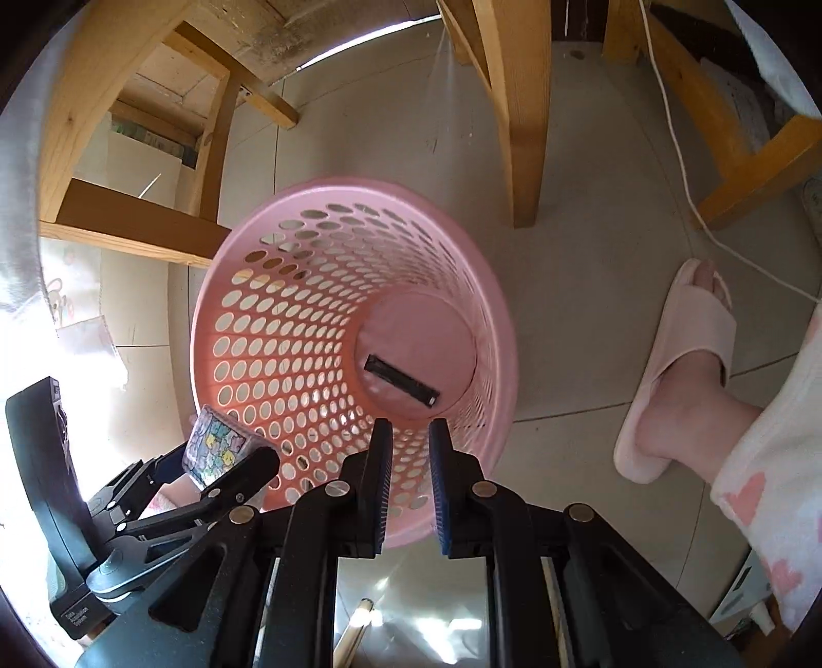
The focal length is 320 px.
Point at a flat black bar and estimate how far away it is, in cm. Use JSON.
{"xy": [402, 381], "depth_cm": 38.5}
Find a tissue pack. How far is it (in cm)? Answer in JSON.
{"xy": [215, 441], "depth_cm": 16.3}
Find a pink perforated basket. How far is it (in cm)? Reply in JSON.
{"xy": [359, 185], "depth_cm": 16.5}
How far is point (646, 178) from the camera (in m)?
0.280
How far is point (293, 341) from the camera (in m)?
0.319
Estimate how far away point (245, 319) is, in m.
0.257
